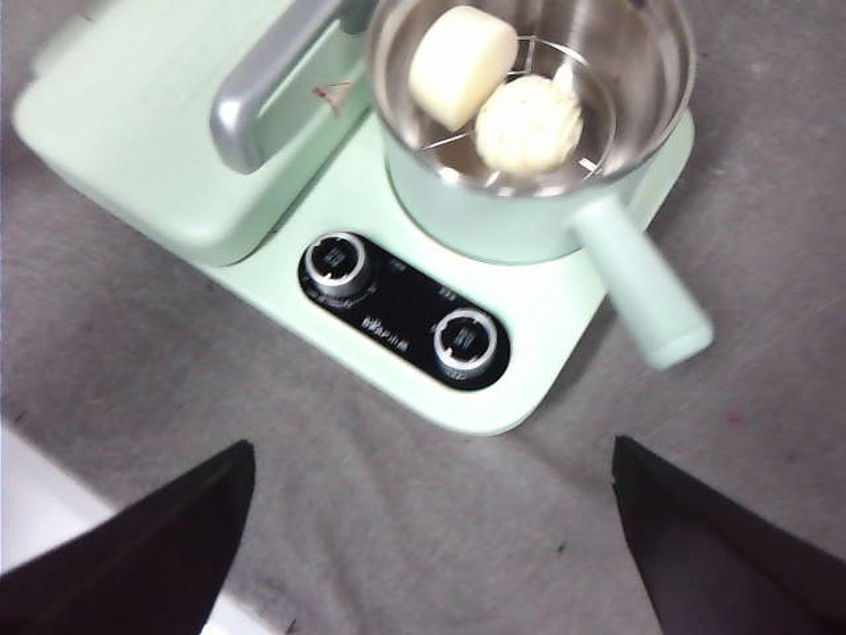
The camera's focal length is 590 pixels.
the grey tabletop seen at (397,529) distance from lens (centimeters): 35.2
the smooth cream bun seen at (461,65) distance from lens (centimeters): 29.9
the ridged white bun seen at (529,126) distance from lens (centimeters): 29.4
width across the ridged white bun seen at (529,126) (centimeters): 5.2
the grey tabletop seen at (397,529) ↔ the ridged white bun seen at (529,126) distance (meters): 0.237
